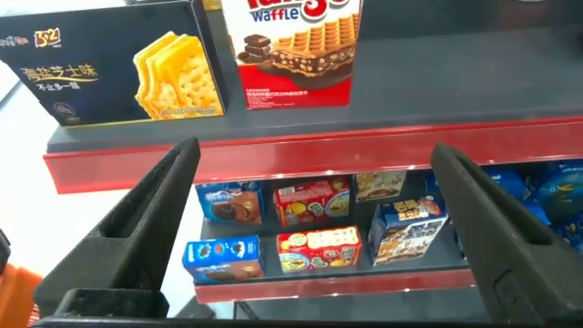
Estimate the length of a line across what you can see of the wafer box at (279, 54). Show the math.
Actual size ≈ 9.3 cm
Edge pixels: (234, 54), (354, 54)
Size in pixels = 354 - 234 = 120 px
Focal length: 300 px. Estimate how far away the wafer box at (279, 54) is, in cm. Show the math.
Distance = focal length · actual size / size in pixels = 300 · 9.3 / 120 = 23.2 cm
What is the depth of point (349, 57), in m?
0.23
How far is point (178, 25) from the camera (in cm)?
20.9
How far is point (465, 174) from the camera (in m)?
0.10
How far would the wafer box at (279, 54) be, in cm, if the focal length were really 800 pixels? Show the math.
Distance = focal length · actual size / size in pixels = 800 · 9.3 / 120 = 62.0 cm
